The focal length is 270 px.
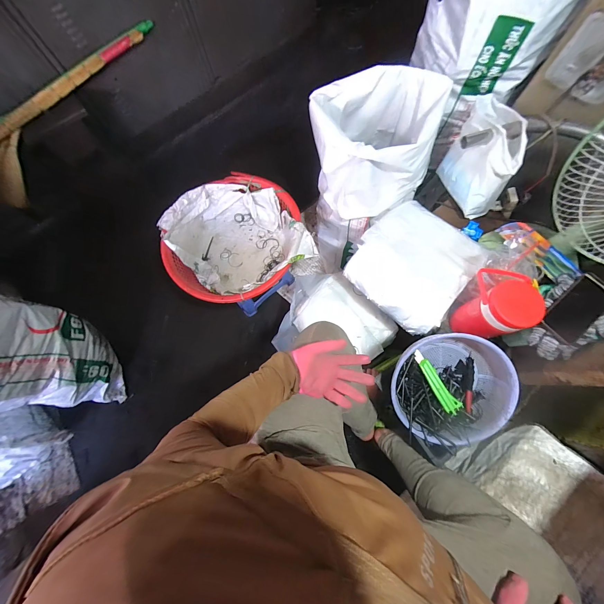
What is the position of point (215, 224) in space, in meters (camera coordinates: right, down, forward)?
(-0.349, -0.313, 1.096)

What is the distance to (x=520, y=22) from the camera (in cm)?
66.1

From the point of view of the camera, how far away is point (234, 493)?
0.533 feet

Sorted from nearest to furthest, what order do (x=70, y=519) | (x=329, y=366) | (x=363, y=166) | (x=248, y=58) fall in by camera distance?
1. (x=70, y=519)
2. (x=329, y=366)
3. (x=363, y=166)
4. (x=248, y=58)

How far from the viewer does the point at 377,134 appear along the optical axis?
99.3 centimetres

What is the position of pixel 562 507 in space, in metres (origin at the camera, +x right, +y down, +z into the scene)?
(0.650, 0.514, 0.680)

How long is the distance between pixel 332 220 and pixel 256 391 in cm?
74.2

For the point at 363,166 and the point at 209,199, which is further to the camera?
the point at 209,199

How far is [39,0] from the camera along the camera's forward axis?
0.91 m

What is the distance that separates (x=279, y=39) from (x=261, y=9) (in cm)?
14.7

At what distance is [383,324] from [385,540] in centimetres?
72.3

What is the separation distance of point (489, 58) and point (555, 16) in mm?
131

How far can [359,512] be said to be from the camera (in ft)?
0.71

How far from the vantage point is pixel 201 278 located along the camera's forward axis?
104.7 centimetres

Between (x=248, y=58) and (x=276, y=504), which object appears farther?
(x=248, y=58)

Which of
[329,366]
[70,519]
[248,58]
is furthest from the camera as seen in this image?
[248,58]

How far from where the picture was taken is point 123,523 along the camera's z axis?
0.443 feet

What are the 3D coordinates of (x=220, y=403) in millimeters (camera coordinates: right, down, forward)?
(-123, 152, 408)

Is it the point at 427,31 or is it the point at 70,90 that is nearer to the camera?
the point at 427,31

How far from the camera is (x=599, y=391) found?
761mm

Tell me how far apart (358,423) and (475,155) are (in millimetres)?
785

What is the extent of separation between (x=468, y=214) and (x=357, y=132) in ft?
1.57

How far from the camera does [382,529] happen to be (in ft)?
0.69
